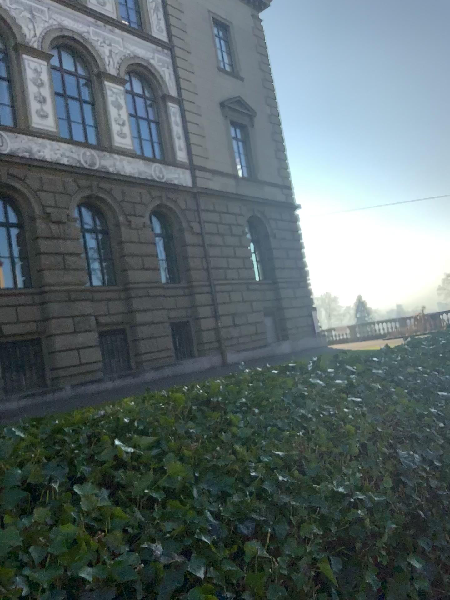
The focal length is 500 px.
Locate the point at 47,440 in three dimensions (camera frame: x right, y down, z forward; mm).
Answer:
(-457, 380, 1299)

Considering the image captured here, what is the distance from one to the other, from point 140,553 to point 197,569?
118 mm

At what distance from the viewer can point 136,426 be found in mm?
1503

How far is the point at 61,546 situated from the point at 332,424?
112 cm

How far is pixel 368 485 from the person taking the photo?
5.14 ft

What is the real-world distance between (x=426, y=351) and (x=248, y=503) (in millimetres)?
2264

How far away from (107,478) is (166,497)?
150 millimetres

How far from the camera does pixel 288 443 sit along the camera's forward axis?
1559mm

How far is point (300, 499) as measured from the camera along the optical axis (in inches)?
51.8

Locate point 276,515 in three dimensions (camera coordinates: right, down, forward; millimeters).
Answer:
(128, 542, 1227)

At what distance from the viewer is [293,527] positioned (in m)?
1.20

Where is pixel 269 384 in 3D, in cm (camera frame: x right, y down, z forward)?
(19, 38, 208)

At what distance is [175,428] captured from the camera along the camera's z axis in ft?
4.85

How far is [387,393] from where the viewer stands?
7.42 ft

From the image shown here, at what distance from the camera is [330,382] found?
2227 mm

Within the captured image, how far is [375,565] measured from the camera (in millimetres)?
1417
